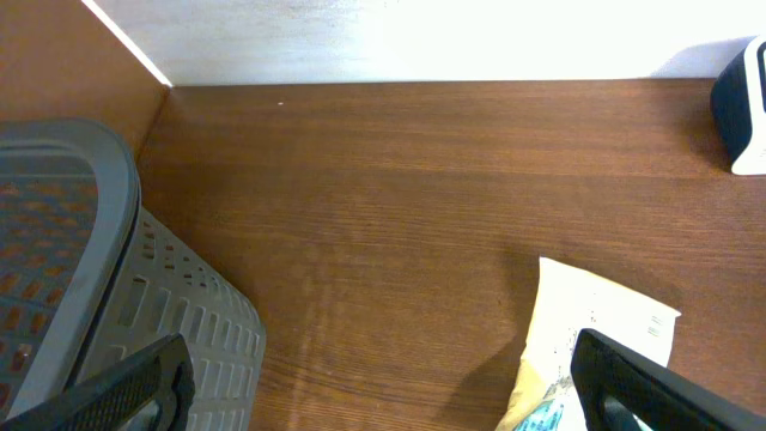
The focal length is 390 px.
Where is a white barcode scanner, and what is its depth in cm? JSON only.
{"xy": [737, 97], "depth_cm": 42.0}
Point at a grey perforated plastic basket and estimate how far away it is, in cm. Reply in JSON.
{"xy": [91, 287], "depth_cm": 16.9}
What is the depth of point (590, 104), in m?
0.498
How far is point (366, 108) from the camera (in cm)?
56.3
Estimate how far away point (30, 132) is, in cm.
23.1
